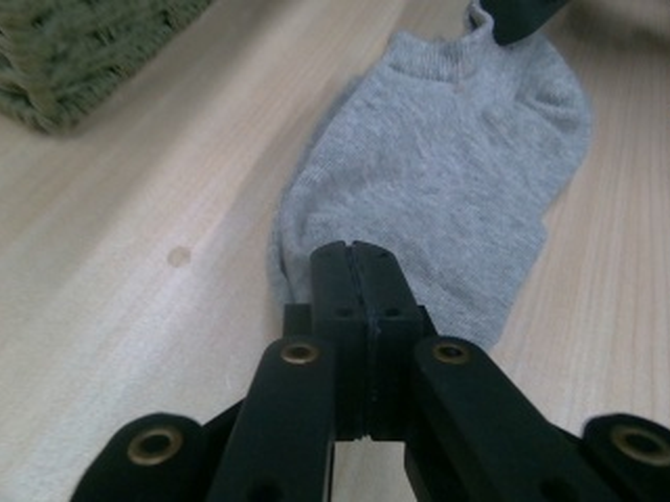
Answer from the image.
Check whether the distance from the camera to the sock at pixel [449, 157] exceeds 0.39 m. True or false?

False.

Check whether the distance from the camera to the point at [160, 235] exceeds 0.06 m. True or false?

True.

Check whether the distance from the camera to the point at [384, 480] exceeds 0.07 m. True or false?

True.

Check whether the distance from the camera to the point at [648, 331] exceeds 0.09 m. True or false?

True.

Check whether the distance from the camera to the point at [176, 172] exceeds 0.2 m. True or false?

False.

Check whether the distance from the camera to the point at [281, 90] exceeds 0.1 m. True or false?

True.

